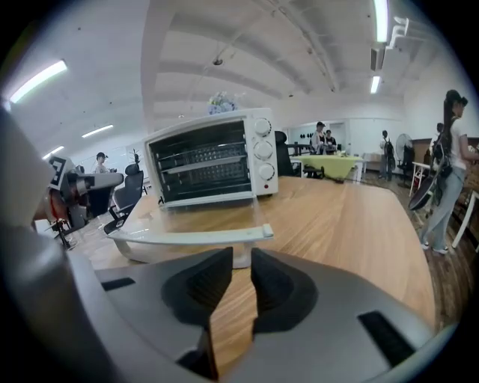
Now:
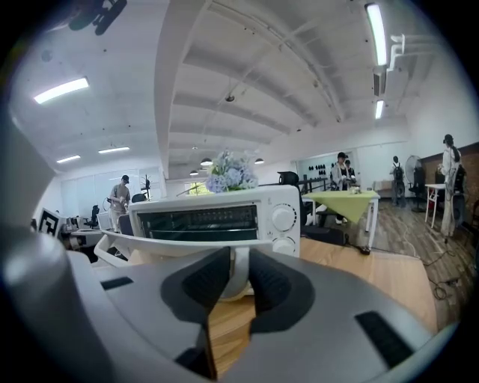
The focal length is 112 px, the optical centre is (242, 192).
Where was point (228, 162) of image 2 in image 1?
[223, 97]
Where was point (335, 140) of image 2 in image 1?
[328, 109]
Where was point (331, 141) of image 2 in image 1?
[323, 109]
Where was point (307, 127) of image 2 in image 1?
[300, 93]
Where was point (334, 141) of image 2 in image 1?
[327, 110]
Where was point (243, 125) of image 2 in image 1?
[232, 90]
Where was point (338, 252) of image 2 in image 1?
[316, 182]
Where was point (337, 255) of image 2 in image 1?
[314, 183]
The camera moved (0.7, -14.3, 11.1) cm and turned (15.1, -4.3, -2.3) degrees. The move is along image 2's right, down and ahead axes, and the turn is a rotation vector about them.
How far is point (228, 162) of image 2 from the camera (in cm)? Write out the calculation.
Same point in image 1: (223, 97)
Lens distortion: too large to triangulate
Estimated depth ≈ 25.0 cm
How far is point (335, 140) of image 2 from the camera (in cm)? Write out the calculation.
Same point in image 1: (328, 109)
Lens distortion: too large to triangulate
Estimated depth ≈ 386.7 cm
